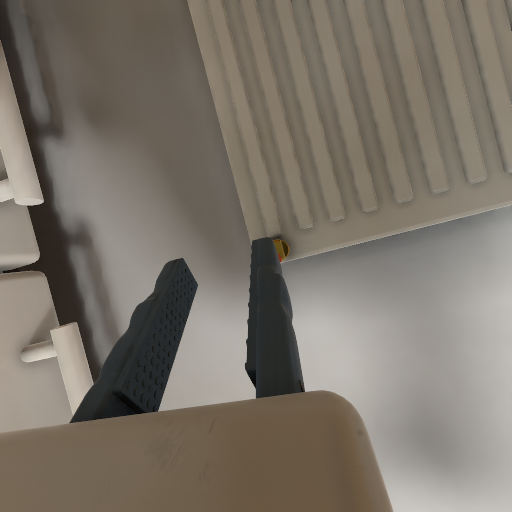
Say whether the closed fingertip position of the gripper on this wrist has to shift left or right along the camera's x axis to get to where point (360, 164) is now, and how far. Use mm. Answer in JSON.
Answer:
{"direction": "right", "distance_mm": 107}

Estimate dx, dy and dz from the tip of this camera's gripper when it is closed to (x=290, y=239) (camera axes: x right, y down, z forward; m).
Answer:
(0.038, -0.018, 0.126)

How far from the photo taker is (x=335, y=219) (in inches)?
9.96

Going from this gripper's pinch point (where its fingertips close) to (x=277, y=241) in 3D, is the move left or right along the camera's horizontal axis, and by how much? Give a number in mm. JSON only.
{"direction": "right", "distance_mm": 21}

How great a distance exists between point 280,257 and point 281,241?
0.021 meters

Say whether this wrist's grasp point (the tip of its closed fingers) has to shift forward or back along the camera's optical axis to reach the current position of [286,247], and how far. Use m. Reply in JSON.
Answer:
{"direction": "forward", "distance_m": 0.112}

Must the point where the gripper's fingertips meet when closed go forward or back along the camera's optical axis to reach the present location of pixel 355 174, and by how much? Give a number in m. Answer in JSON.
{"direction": "forward", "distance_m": 0.110}

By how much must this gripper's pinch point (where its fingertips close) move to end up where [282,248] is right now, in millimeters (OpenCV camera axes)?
(26, -7, 98)

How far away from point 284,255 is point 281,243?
12 millimetres

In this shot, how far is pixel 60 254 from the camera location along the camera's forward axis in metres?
0.409

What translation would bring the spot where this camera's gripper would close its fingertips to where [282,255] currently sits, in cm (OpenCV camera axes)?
(2.6, -0.1, 9.7)

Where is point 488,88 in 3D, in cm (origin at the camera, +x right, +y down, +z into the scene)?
(21.9, -15.8, 22.7)

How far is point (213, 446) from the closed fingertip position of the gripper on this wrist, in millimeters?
98

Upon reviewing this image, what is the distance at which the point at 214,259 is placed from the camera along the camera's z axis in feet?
1.215

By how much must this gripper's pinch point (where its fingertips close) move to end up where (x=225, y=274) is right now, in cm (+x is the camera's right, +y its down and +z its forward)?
(-4.7, 2.8, 23.2)

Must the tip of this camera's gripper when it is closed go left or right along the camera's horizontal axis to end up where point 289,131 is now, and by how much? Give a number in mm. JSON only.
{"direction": "right", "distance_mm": 35}

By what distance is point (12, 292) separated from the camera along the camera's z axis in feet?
0.831

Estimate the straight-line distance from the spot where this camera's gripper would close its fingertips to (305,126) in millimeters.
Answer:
187

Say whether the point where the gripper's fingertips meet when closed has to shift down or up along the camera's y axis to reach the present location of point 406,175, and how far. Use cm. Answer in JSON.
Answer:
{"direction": "up", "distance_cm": 8.0}

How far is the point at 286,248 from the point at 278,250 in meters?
0.018
